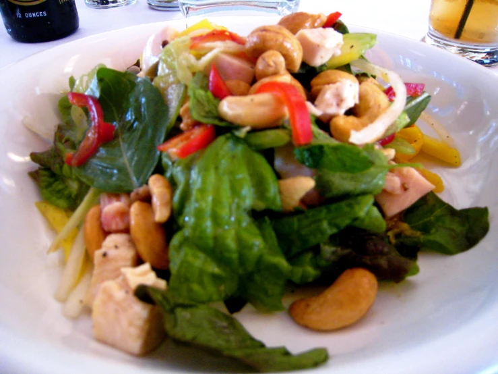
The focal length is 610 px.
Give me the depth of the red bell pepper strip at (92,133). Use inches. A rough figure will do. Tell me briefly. 8 in.
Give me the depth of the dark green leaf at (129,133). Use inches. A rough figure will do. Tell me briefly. 8 in.
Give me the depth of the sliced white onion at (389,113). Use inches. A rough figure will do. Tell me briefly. 8 in.
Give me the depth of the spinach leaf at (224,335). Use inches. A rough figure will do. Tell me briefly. 6 in.
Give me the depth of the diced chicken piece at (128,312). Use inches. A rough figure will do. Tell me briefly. 6 in.
